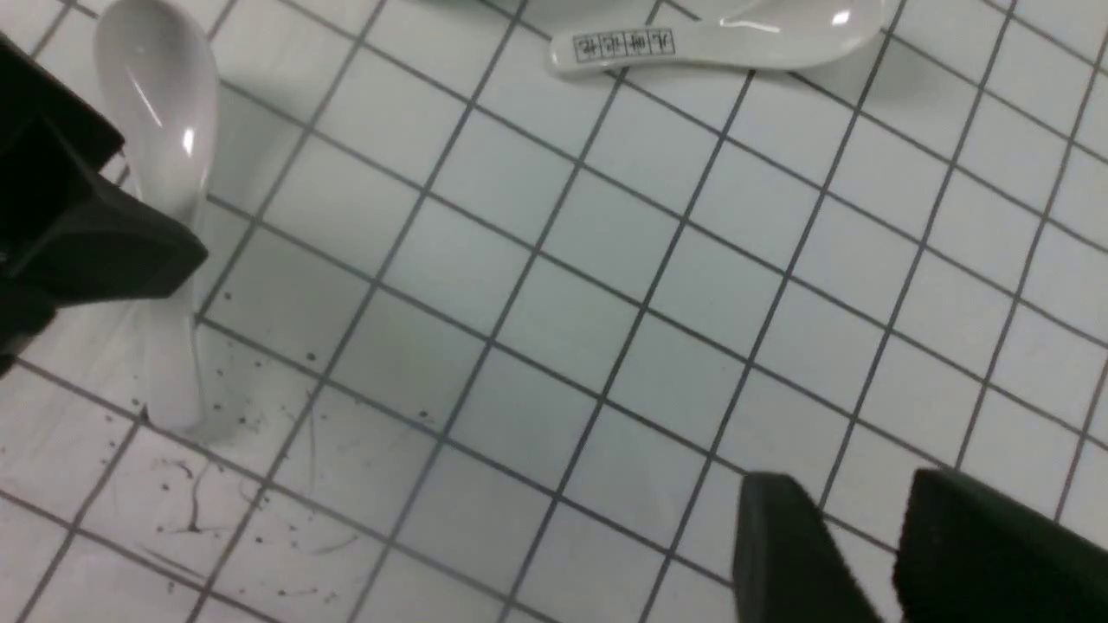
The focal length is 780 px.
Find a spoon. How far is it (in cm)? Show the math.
Pixel: (782, 35)
Endpoints: (551, 40), (876, 32)
Size in pixels = sqrt((876 - 551)^2 + (40 - 32)^2) = 325 px
Real size ≈ 12.9 cm
Distance = focal length * real size / size in pixels = 780 * 12.9 / 325 = 31.0 cm
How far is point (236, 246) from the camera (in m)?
0.29
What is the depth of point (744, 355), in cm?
31.5
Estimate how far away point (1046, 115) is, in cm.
35.6
